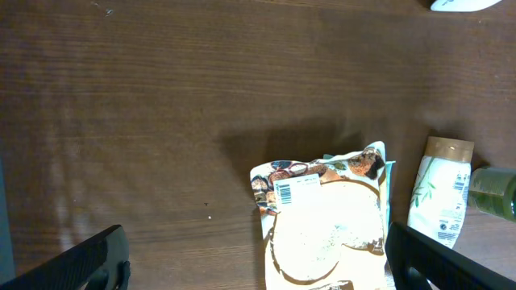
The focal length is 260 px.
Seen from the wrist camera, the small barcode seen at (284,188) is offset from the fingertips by 2.8 centimeters to the right.
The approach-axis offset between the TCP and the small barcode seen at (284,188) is 16.0 centimeters.
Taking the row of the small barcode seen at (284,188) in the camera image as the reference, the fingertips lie below it.
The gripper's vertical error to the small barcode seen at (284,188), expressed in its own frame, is 8.9 centimeters down.
